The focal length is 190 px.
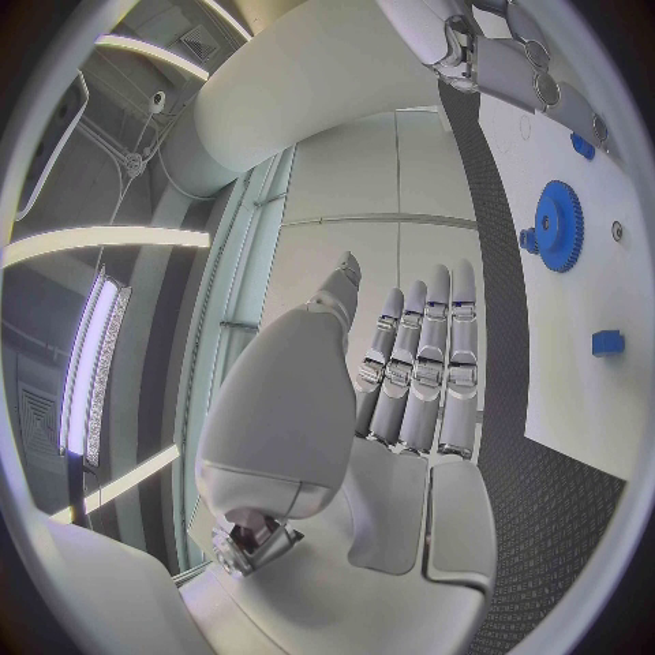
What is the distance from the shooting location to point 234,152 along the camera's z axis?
1129 millimetres

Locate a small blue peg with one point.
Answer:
[607, 343]

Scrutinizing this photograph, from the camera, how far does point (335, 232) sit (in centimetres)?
111.6

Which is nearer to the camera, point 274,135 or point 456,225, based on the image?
point 456,225

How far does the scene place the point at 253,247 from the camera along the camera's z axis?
201.5 centimetres

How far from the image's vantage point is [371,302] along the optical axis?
966 millimetres

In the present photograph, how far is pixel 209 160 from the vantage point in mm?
1110

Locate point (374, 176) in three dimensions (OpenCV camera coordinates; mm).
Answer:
(286, -815, 1056)

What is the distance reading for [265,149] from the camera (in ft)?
3.93

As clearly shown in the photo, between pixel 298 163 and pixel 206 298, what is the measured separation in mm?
1429

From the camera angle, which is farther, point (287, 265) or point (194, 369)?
point (194, 369)

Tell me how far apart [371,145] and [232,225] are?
65.98 inches

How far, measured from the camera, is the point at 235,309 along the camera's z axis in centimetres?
198.4

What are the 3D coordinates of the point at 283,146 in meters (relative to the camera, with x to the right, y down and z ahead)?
(-0.397, -1.208, 1.218)

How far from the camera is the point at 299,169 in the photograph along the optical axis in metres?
1.34

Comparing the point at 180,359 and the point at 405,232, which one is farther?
the point at 180,359

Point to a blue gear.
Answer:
(557, 225)

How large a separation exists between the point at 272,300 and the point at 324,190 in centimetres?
74.1

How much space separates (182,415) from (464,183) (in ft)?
9.12
